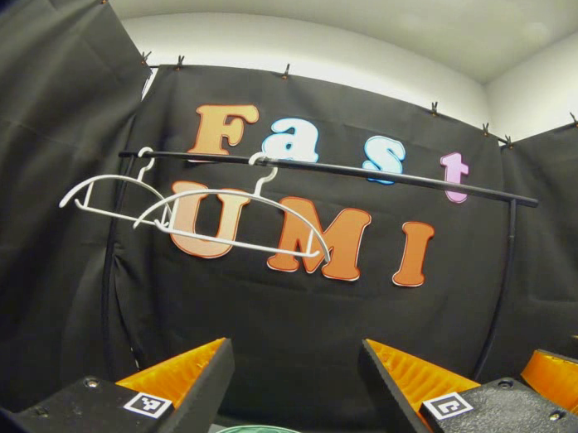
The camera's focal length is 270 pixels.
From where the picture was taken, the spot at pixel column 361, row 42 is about 162cm away.
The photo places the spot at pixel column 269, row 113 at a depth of 102cm.
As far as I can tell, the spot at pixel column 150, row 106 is 101cm from the camera.
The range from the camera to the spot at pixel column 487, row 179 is 94cm.
